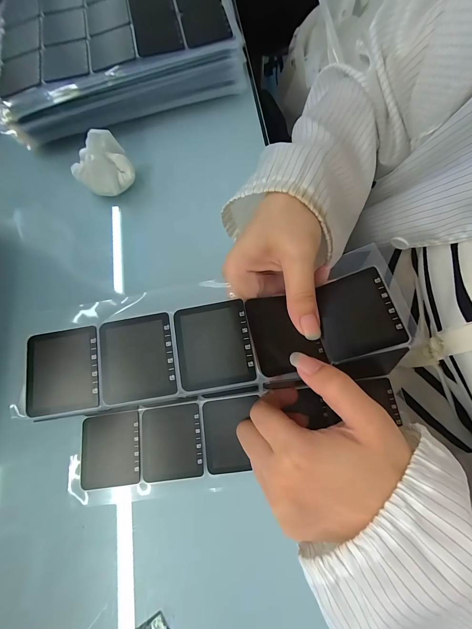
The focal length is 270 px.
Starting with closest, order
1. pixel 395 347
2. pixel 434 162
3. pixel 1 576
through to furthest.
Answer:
pixel 395 347 < pixel 434 162 < pixel 1 576

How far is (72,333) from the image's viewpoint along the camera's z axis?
0.191 meters

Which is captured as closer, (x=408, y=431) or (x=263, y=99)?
(x=408, y=431)

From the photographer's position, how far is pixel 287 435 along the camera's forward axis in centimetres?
16.4

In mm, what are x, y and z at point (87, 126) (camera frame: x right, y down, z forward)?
(-179, -226, 323)

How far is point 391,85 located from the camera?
0.249m

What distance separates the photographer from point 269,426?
0.575ft

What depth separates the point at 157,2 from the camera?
422mm

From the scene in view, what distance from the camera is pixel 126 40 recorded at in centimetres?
33.0

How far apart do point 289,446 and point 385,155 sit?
0.303 meters

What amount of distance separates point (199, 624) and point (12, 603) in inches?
8.66

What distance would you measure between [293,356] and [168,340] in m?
0.086

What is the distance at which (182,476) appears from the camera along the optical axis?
8.48 inches

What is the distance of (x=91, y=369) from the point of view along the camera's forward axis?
0.607 feet

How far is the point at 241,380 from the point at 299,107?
750mm

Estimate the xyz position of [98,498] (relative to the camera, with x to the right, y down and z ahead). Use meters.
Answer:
(-0.110, 0.148, 0.217)

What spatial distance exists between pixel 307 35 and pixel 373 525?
3.147ft

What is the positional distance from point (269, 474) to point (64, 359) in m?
0.157

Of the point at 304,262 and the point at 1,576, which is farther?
the point at 1,576

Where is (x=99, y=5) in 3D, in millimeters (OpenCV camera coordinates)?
(-164, -371, 323)

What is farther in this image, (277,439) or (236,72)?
(236,72)

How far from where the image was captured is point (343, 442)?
15.4 cm

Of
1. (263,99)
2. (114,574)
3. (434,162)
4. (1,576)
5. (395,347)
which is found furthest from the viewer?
(263,99)
